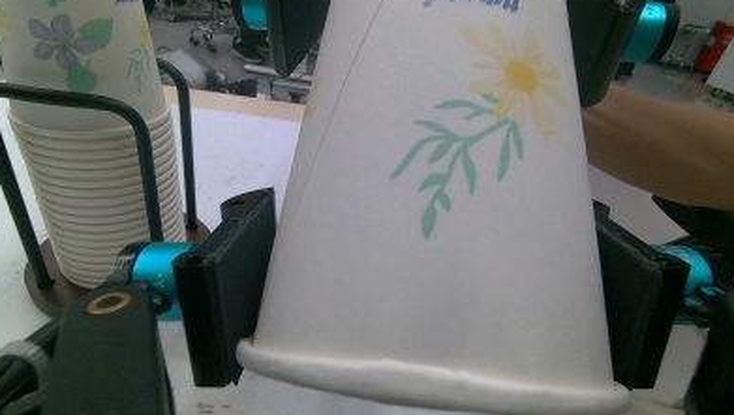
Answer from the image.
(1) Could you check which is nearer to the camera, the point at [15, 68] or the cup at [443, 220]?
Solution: The cup at [443, 220]
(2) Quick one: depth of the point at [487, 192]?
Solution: 2.4 inches
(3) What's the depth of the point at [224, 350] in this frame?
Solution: 2.9 inches
